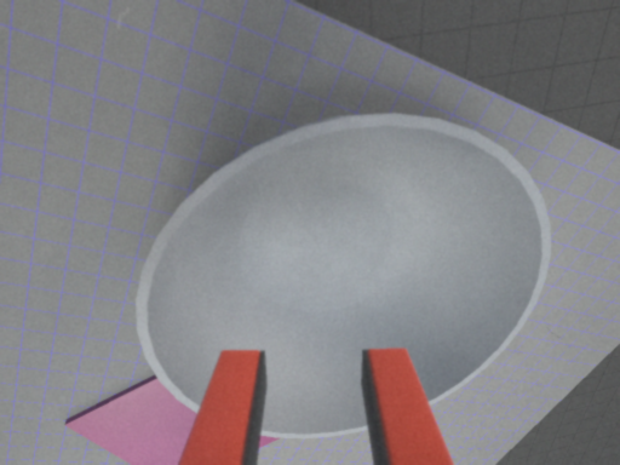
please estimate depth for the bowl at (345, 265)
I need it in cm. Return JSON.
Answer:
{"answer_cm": 18.0}
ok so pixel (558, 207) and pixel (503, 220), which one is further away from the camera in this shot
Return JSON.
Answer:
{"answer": "pixel (558, 207)"}
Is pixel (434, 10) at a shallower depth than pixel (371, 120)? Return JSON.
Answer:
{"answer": false}
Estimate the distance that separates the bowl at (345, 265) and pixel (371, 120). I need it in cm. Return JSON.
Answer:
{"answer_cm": 8.7}
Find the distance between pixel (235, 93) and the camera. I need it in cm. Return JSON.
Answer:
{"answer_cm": 13.8}
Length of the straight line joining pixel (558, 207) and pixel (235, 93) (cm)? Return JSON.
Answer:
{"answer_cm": 14.6}
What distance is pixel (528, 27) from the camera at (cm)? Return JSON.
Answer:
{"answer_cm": 14.4}
